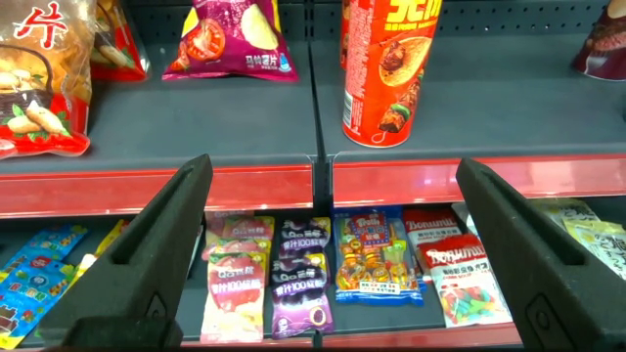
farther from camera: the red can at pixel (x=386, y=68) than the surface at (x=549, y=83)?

nope

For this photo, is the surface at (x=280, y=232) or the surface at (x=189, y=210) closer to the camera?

the surface at (x=189, y=210)

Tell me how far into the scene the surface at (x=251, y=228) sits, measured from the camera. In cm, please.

68.8 cm

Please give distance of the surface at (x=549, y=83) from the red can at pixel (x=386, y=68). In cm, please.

28.2 cm

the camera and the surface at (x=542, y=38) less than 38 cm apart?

nope

